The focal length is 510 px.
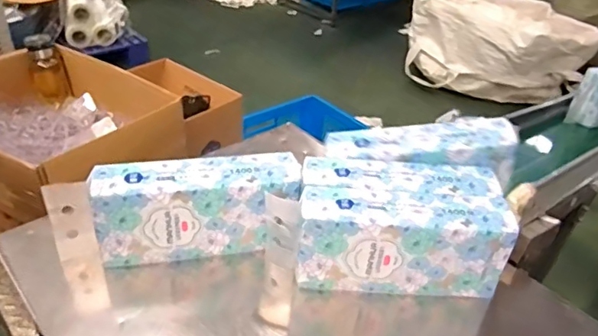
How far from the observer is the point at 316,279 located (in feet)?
2.855

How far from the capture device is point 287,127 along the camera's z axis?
1.265 metres

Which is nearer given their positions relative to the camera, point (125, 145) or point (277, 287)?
point (277, 287)

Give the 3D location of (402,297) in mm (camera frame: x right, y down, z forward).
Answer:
(180, 225, 889)

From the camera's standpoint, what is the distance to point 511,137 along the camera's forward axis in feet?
3.067

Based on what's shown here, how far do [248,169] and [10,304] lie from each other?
2.459 ft

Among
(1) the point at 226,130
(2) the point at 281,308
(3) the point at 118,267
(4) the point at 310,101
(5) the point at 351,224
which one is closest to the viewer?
(5) the point at 351,224

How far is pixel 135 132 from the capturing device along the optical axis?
3.703 feet

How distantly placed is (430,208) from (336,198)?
15.2cm

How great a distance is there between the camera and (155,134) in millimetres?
1183

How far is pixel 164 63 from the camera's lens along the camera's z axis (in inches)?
64.30

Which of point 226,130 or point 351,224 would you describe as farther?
point 226,130

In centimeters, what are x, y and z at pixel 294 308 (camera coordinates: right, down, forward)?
(-0.8, 25.3, 92.0)

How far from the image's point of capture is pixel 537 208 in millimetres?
1031

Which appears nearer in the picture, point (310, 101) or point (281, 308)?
point (281, 308)

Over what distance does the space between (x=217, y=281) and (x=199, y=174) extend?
0.225 meters

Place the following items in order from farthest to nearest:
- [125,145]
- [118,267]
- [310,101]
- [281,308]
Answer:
[310,101] → [125,145] → [281,308] → [118,267]

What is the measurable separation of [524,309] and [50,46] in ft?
4.381

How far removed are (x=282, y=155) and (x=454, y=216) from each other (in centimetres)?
31.5

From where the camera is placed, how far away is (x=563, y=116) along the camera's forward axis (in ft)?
5.017

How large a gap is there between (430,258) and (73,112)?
1027 mm

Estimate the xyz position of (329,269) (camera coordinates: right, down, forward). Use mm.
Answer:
(51, 171, 855)

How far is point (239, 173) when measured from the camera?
2.882 ft
